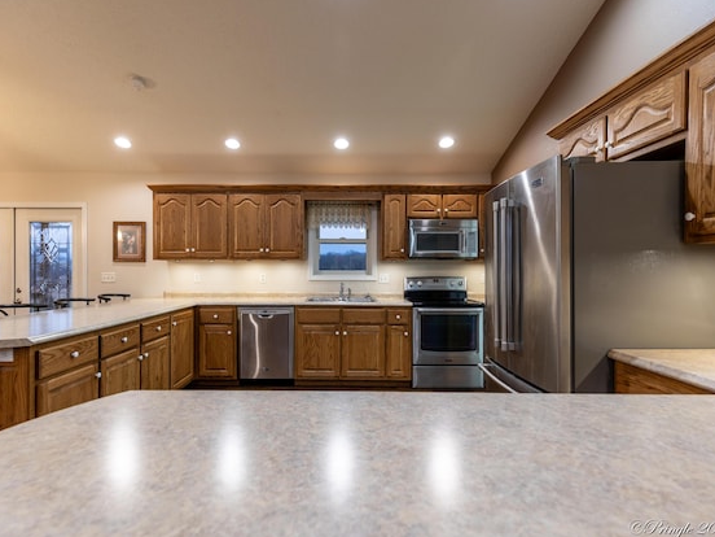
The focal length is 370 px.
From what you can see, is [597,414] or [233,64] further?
[233,64]

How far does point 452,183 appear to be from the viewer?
4.24 metres

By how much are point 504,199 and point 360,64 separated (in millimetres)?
1726

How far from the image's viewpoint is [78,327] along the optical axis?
195 cm

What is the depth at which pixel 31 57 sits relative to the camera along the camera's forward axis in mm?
2729

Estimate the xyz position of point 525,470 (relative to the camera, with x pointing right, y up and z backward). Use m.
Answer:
(0.25, -0.30, -0.56)

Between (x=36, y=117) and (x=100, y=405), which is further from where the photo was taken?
(x=36, y=117)

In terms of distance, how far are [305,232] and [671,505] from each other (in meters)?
3.82

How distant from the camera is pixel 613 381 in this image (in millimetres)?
1694

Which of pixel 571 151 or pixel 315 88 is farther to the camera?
pixel 315 88

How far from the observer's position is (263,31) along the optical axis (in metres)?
2.68

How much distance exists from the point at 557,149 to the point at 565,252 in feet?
5.95

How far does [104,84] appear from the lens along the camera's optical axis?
9.80 ft

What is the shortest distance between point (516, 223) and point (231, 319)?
2.72m

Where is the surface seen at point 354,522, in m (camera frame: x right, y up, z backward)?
(0.00, -0.30, -0.43)

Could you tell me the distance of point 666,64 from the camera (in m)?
1.72

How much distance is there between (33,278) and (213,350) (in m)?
2.50

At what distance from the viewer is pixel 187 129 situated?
3.54 m

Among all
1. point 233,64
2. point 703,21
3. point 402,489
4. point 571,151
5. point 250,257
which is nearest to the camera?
point 402,489

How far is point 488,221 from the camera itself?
2.47m

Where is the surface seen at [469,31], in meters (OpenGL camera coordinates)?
(0.82, 1.74, -2.75)

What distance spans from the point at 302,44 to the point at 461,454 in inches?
119

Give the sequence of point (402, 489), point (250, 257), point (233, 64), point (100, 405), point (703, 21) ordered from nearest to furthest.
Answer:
1. point (402, 489)
2. point (100, 405)
3. point (703, 21)
4. point (233, 64)
5. point (250, 257)
